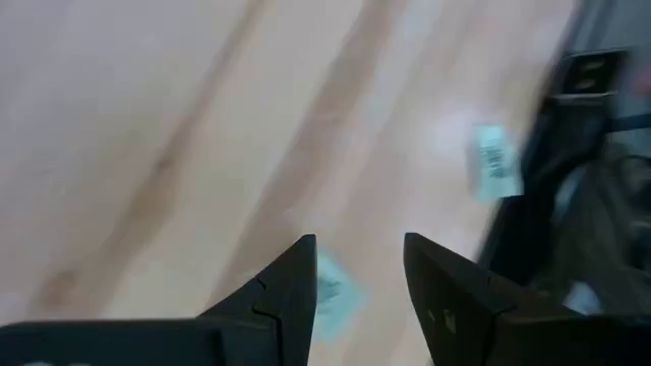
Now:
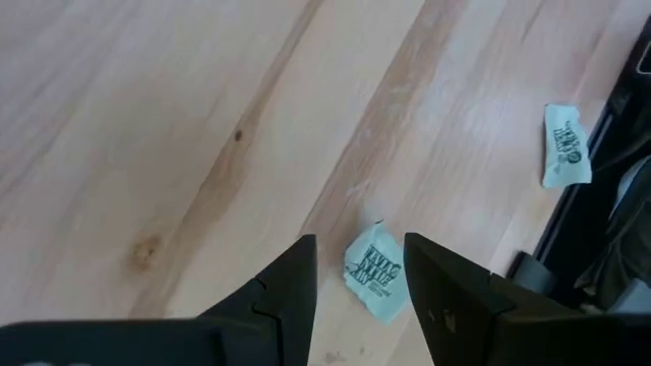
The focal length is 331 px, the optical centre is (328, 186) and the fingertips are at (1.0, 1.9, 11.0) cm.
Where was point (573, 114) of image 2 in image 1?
[498, 133]
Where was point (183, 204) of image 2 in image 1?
[102, 236]
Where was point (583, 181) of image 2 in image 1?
[514, 194]
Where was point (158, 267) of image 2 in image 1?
[74, 302]
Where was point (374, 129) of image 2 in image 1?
[305, 154]
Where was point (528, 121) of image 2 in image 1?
[457, 140]
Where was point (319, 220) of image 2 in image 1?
[251, 242]
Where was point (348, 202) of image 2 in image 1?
[282, 223]
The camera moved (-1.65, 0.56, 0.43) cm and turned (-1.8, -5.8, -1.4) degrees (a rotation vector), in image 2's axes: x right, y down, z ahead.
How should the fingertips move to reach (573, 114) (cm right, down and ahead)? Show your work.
Same point in image 1: (498, 133)
Lens distortion: small
With the camera's turn undone = (498, 133) rotated by (1.8, 5.8, 1.4) degrees = (545, 124)
Shift in x = 545 − 573 = -28 px
Pixels from centre = 545 − 328 = 217 px
Depth = (focal length × move right − pixels from centre × move ahead) ÷ shift = (331 × (-1.65) − 217 × 0.43) ÷ (-28) = (-546.15 − 93.31) ÷ (-28) = -639.46 ÷ (-28) = 22.8 cm
Right of the camera ≈ 17.1 cm
Down from the camera ≈ -5.1 cm
From the fingertips = (right, down, depth) − fingertips = (17.1, -5.1, 22.8) − (1.0, 1.9, 11.0) = (16.1, -7.0, 11.8) cm
Between the fingers? no
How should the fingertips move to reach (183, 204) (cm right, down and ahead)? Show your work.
Same point in image 1: (102, 236)
Lens distortion: small
With the camera's turn undone = (102, 236) rotated by (1.8, 5.8, 1.4) degrees = (148, 218)
Shift in x = 148 − 183 = -35 px
Pixels from centre = 148 − 328 = -180 px
Depth = (focal length × move right − pixels from centre × move ahead) ÷ shift = (331 × (-1.65) − (-180) × 0.43) ÷ (-35) = (-546.15 − (-77.4)) ÷ (-35) = -468.75 ÷ (-35) = 13.4 cm
Right of the camera = (x − centre x) × depth ÷ focal length = (183 − 328) × 13.4 ÷ 331 = -5.9 cm
Down from the camera = (y − centre y) × depth ÷ focal length = (204 − 186) × 13.4 ÷ 331 = 0.7 cm
From the fingertips = (right, down, depth) − fingertips = (-5.9, 0.7, 13.4) − (1.0, 1.9, 11.0) = (-6.9, -1.2, 2.4) cm
Between the fingers? no
